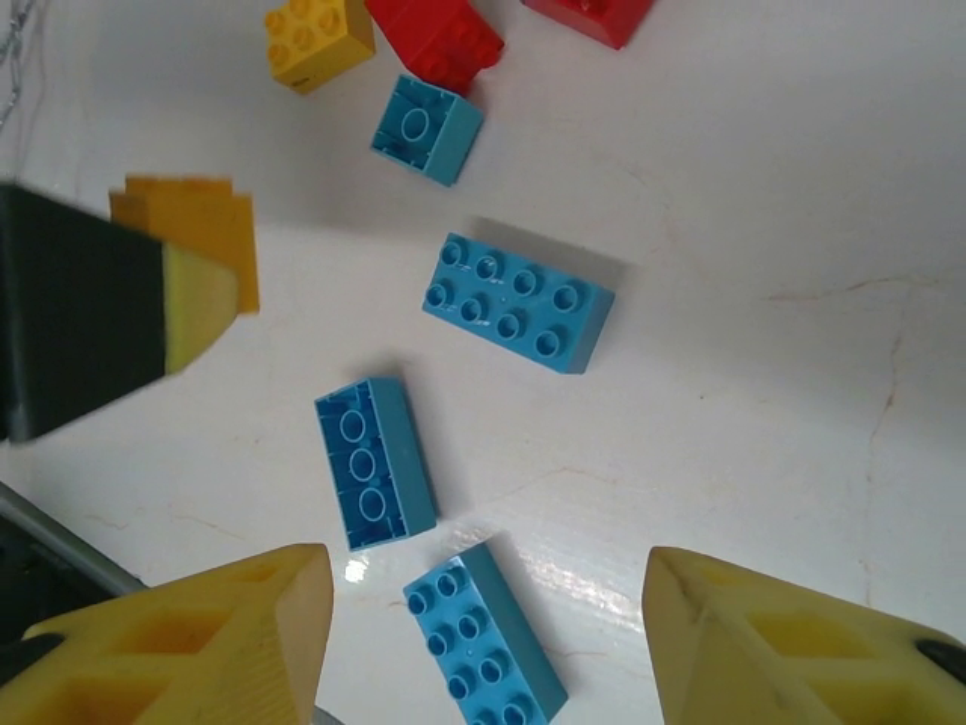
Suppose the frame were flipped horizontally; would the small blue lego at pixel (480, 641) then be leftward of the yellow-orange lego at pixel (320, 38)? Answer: yes
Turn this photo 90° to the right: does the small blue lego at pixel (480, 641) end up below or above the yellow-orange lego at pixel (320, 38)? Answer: below
